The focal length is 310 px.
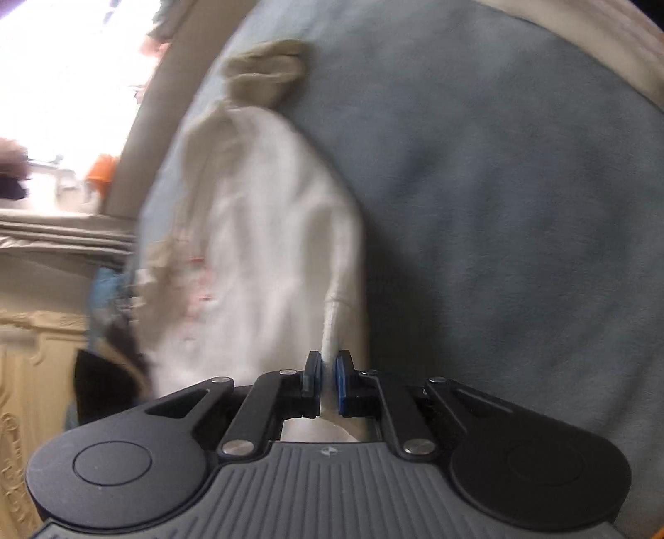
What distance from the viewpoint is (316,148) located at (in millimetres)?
242

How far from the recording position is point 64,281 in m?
1.27

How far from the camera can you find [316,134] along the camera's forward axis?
9.94 inches

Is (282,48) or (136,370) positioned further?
(136,370)

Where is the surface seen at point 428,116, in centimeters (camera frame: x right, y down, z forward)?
(6.8, -10.6, 18.0)

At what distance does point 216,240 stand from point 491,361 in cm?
31.5

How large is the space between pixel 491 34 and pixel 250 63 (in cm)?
27.4

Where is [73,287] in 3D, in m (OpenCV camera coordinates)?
(-1.421, 0.070, 1.302)

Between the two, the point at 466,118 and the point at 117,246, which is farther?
the point at 117,246

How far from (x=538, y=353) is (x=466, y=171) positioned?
0.11 meters

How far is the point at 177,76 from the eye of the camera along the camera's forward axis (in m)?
1.06

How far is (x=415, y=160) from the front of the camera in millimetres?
186

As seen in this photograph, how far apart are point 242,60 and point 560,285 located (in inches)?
15.19

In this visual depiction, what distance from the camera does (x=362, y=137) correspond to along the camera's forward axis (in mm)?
221

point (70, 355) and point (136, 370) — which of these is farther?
point (70, 355)

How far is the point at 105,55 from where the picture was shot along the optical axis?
3.770 feet

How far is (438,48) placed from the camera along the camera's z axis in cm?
17.5
